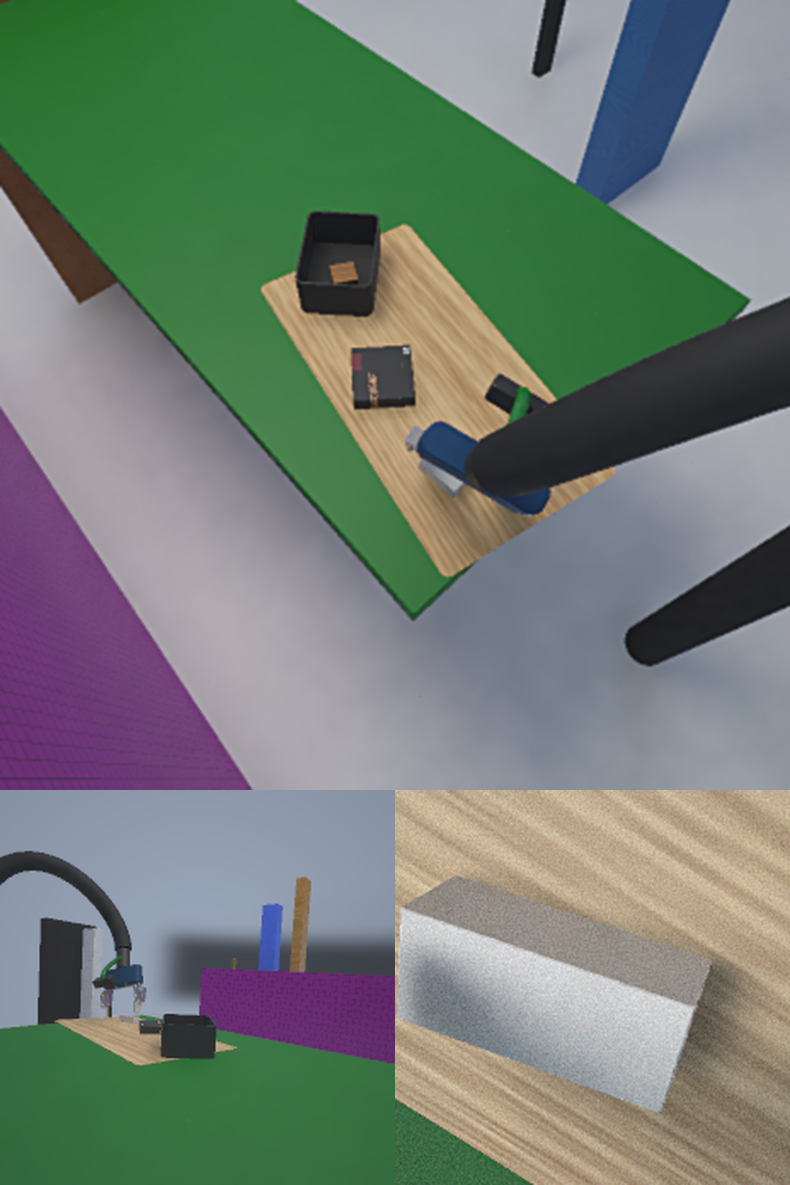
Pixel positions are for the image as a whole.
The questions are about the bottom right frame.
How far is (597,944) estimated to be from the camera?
11.4 centimetres

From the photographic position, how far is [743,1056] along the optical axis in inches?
4.96

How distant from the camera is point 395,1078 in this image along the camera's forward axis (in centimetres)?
16.3

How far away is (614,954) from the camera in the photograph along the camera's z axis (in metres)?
0.112

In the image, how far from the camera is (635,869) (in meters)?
0.114

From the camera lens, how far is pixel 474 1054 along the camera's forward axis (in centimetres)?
15.0
